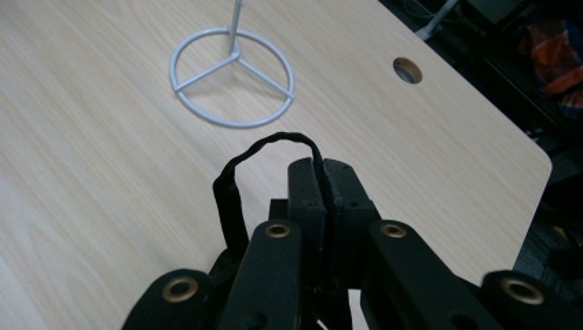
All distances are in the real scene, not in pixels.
How far do you reckon the spot at pixel (x=545, y=293) is from the spot at pixel (x=50, y=195)? Tell me briefly.
roughly 29.4 centimeters

what is distance of the spot at pixel (x=362, y=266) to the camera
Tell me briefly.
Maybe 7.9 centimeters.

Which is nearer in depth, the spot at pixel (x=545, y=293) or the spot at pixel (x=50, y=195)? Answer in a sentence.
The spot at pixel (x=545, y=293) is closer.

Depth of the spot at pixel (x=393, y=259) from the viewer? Tell me briefly.
About 6.2 centimeters.

